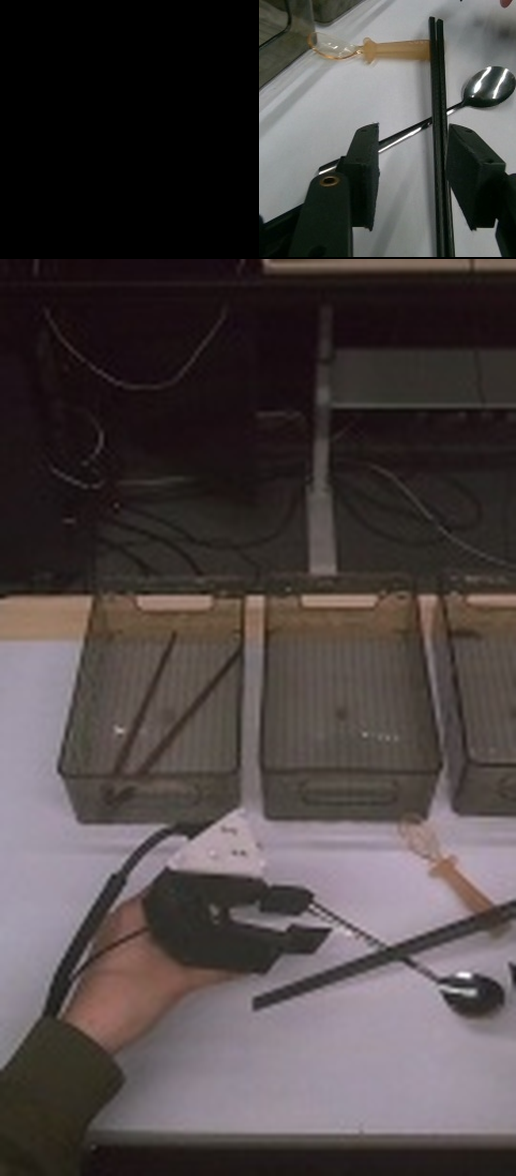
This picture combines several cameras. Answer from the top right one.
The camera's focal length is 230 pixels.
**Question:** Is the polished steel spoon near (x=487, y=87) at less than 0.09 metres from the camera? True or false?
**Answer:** False.

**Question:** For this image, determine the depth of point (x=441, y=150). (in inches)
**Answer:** Approx. 6.3 inches.

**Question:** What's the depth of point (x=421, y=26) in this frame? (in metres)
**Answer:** Approx. 0.272 metres.

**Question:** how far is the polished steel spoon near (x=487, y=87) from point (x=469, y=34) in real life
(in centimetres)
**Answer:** Approx. 10.9 centimetres.

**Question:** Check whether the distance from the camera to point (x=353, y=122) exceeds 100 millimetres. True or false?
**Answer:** True.

